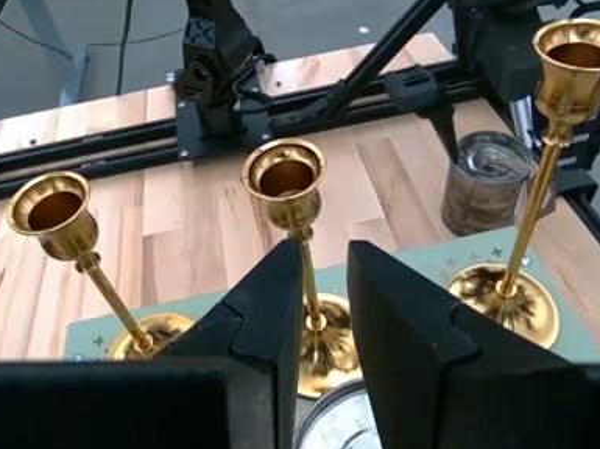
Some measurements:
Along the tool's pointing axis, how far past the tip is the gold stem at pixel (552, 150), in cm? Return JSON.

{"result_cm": 10.1}

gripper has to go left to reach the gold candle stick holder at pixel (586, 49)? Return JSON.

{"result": false}

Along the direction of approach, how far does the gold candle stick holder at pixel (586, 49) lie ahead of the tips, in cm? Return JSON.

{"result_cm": 8.9}

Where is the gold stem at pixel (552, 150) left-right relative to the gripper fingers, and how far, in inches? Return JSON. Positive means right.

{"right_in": 3.9}

